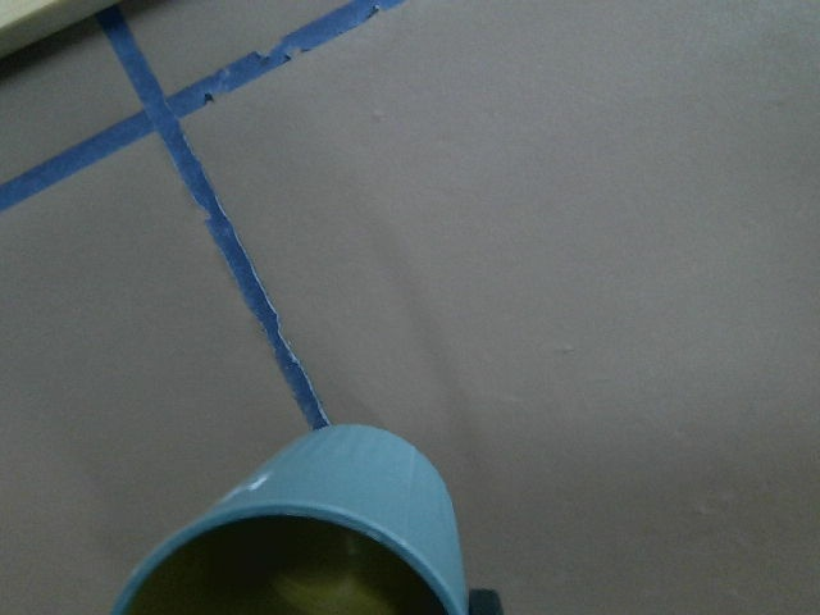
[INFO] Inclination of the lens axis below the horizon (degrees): 86
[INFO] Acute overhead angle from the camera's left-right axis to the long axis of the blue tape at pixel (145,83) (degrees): 63
